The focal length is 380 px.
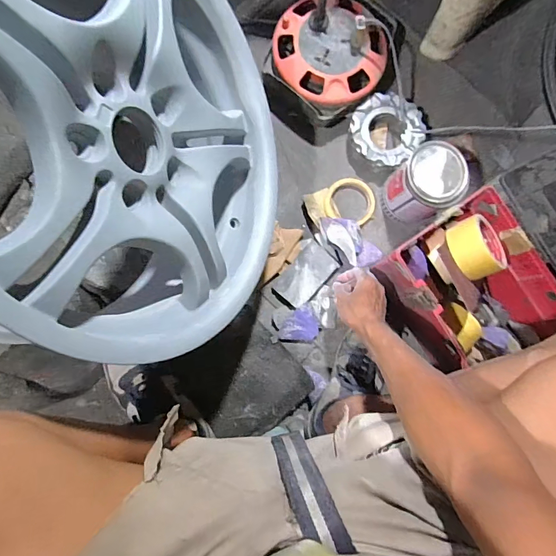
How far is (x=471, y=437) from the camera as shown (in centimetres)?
36.2

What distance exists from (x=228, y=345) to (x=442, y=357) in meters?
0.385

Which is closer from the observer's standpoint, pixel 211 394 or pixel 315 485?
pixel 315 485

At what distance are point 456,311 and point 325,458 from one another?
352 millimetres

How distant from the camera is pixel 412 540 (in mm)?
353

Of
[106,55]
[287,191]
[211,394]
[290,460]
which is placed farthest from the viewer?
[287,191]

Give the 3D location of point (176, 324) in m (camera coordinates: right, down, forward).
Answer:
(-0.115, 0.053, 0.437)

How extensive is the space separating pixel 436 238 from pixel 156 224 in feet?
1.535

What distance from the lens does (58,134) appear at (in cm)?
32.1

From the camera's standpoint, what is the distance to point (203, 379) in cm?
65.0

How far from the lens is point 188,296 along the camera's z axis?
0.469m

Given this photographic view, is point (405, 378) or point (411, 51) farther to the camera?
point (411, 51)

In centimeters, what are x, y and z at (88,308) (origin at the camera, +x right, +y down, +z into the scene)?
(-32.5, 5.2, 65.7)

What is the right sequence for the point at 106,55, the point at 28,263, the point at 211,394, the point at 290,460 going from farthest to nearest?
the point at 211,394
the point at 290,460
the point at 106,55
the point at 28,263

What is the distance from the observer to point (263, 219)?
1.869 ft

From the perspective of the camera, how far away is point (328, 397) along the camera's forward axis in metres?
0.637

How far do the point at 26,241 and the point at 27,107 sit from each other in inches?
4.27

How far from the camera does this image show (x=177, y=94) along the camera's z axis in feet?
1.499

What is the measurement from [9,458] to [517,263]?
709mm

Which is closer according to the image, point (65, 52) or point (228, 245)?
point (65, 52)

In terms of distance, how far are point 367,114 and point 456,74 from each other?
225 mm

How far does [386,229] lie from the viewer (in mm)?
736

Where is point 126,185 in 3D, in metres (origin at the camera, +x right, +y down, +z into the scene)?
(-0.158, -0.096, 0.401)
